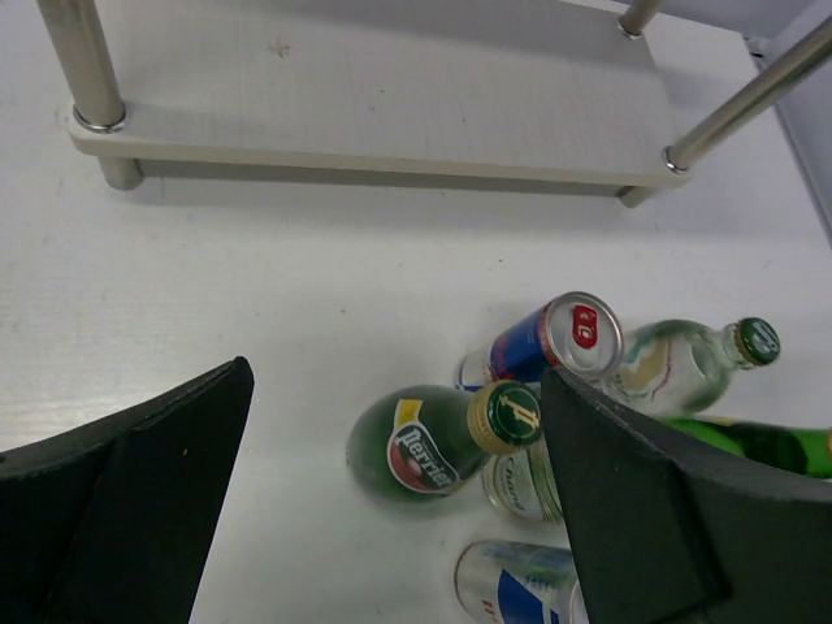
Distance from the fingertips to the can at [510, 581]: 19.7 centimetres.
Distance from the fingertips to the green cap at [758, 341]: 22.8 centimetres.
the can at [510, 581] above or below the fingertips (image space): Below.
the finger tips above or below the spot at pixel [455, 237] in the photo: Below.
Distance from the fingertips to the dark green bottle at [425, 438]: 9.4 centimetres.
